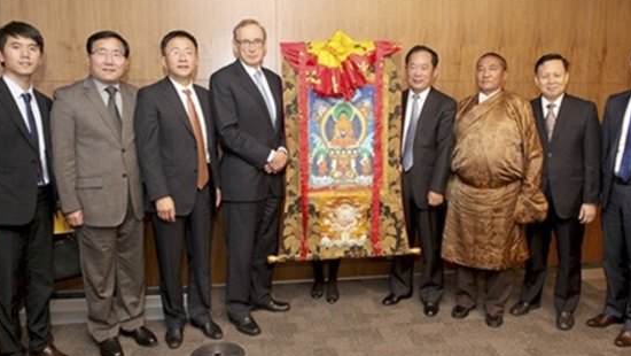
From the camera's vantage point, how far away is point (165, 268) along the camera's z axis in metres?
2.87

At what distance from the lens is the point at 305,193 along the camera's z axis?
3169 millimetres

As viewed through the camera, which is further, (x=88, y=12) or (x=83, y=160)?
(x=88, y=12)

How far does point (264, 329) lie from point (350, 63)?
1622 mm

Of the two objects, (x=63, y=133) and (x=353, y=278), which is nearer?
(x=63, y=133)

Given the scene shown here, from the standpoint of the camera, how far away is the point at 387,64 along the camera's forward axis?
3.14m

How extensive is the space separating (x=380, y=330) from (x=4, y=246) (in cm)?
198

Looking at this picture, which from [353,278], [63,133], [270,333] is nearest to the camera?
[63,133]

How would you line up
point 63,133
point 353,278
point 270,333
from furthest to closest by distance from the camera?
point 353,278, point 270,333, point 63,133

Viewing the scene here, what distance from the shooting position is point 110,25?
11.1 ft

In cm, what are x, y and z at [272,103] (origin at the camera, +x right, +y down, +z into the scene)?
(-25, -43, 307)

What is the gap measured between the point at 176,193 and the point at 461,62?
2.21 meters

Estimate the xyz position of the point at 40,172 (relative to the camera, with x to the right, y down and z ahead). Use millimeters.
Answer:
(-1315, -25, 2567)

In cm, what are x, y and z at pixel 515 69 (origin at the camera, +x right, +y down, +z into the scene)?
(146, -79, 380)

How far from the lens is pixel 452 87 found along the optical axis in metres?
3.78

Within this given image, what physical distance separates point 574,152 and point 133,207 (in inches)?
95.3

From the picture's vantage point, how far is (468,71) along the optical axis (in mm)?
3765

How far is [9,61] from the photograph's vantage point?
2.46 m

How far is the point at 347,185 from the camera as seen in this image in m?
3.19

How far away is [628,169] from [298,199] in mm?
1824

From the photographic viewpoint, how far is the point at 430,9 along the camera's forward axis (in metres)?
3.66

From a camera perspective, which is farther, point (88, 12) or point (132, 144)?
point (88, 12)

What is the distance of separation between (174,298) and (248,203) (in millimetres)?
647
